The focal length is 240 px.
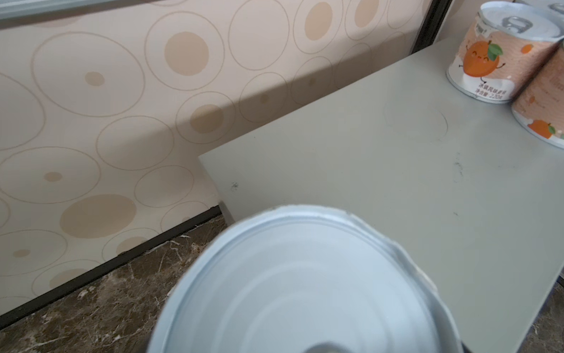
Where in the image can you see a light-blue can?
[306,305]

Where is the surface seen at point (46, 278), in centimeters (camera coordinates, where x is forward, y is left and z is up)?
(48.1, 42.7, -17.3)

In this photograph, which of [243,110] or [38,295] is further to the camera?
[38,295]

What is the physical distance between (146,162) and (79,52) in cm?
18.2

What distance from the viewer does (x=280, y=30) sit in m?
0.38

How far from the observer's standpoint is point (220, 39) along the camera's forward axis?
1.129 ft

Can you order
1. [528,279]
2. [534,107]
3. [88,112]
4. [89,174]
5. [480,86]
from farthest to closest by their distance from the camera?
[89,174]
[88,112]
[480,86]
[534,107]
[528,279]

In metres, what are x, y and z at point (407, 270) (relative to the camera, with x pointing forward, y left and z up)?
(0.065, -0.035, -0.024)

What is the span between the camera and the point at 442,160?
0.19 meters

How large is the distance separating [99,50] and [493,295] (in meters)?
0.42

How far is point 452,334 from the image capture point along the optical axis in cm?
5.8

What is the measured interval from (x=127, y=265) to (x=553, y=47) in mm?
678

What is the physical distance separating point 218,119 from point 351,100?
0.920 ft

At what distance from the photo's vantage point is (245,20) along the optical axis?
1.123 ft

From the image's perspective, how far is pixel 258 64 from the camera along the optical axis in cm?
40.2

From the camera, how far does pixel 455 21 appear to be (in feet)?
1.62

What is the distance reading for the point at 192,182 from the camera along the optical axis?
1.688 ft

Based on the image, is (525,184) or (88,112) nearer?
(525,184)

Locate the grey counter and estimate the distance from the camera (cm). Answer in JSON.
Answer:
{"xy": [406, 182], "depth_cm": 17.5}
